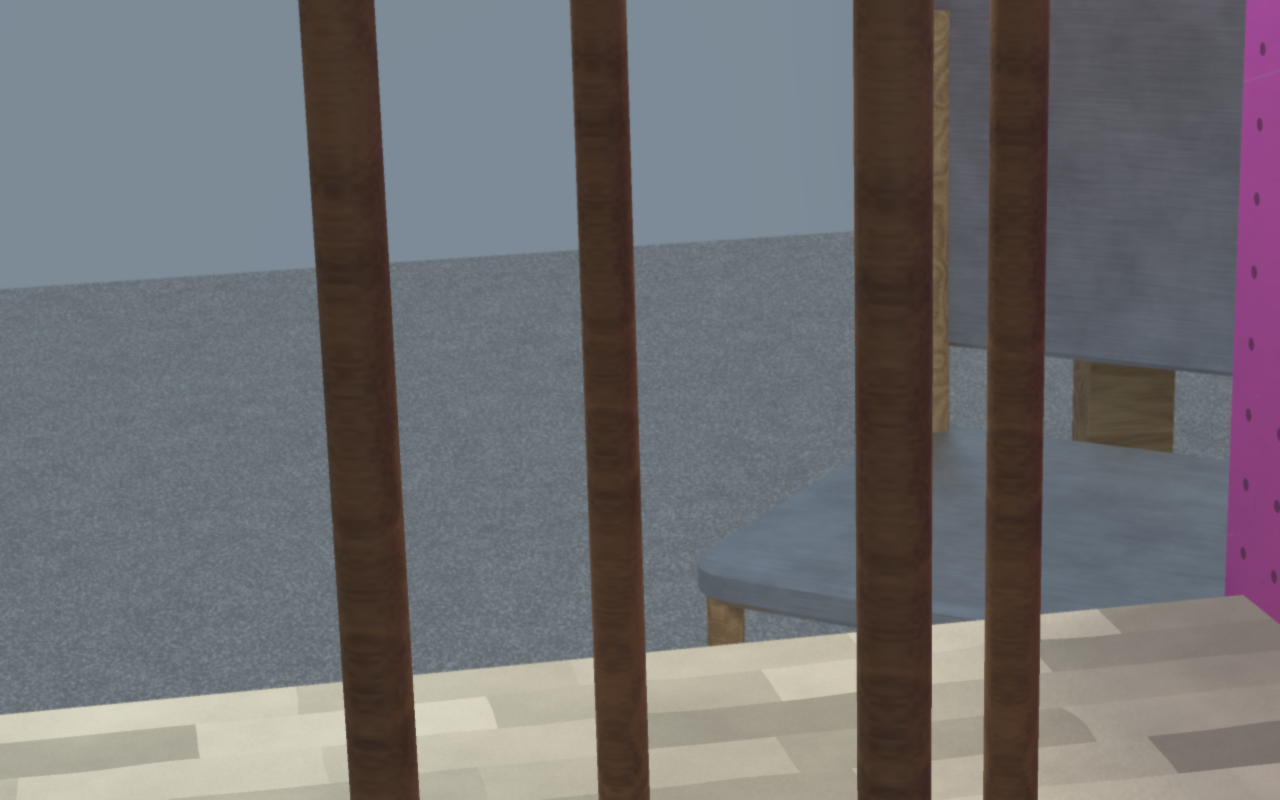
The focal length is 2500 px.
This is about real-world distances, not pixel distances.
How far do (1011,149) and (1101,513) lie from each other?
1.56 meters

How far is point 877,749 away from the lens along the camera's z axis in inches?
12.13

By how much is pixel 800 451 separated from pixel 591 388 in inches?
128.70

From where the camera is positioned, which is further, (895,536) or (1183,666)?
(1183,666)

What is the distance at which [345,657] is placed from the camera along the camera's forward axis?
1.071ft

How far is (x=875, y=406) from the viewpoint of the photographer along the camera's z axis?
0.972 feet

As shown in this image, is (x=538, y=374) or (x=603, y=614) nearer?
(x=603, y=614)

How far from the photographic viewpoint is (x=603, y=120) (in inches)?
16.16

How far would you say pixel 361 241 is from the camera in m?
0.31

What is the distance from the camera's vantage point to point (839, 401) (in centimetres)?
393.8

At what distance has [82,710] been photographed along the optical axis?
63.2cm

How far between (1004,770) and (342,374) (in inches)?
6.29

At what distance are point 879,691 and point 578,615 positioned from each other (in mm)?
2753

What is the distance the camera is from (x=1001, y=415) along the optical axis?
405 mm

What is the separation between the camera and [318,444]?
3.79 meters

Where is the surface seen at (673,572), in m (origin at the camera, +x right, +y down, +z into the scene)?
(0.043, 0.220, 3.188)

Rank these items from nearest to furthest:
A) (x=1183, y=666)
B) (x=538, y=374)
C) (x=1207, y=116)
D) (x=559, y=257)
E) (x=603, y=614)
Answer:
(x=603, y=614) → (x=1183, y=666) → (x=1207, y=116) → (x=538, y=374) → (x=559, y=257)

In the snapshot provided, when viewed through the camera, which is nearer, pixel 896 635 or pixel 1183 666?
pixel 896 635

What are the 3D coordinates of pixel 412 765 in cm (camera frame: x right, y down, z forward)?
(-3.0, 4.9, 33.1)

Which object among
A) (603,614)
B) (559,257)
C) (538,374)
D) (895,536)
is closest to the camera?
(895,536)

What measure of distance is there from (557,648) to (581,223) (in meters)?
2.55

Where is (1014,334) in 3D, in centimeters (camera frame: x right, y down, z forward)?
(6.0, -1.1, 40.1)

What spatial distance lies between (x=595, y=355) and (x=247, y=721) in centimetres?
23.7
